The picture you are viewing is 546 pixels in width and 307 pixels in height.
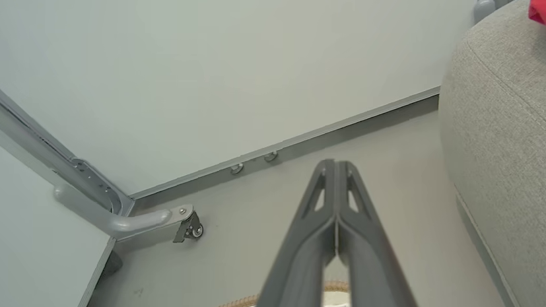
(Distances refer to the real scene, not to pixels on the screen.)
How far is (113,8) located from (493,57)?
2.030ft

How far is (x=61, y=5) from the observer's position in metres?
0.61

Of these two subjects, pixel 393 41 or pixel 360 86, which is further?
pixel 360 86

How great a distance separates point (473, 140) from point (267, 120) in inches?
20.10

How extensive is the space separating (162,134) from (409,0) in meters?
0.61

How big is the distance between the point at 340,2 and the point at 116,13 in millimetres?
406

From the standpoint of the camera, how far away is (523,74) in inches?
9.71

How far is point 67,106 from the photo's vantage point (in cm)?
76.1

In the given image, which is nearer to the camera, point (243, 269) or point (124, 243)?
point (243, 269)

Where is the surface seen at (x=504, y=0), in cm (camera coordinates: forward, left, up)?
(53.4, -43.1, 28.8)

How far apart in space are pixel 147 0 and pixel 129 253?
0.63 m

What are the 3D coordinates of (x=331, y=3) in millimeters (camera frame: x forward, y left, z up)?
(578, -107, 275)

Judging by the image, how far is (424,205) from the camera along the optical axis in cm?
57.4

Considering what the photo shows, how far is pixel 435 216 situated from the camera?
0.55 m

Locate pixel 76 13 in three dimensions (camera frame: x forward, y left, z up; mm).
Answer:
(622, 350, 252)

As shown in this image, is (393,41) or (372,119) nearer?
(393,41)

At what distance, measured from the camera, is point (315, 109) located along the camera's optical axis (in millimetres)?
733

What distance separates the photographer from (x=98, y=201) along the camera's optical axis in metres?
0.88

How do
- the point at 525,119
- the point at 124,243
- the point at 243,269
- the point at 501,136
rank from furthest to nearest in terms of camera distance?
the point at 124,243 > the point at 243,269 > the point at 501,136 > the point at 525,119

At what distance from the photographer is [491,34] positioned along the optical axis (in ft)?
0.99

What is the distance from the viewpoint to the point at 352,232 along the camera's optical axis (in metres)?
0.07

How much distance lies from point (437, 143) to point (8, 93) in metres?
0.92

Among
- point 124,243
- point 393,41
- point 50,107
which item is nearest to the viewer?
point 393,41
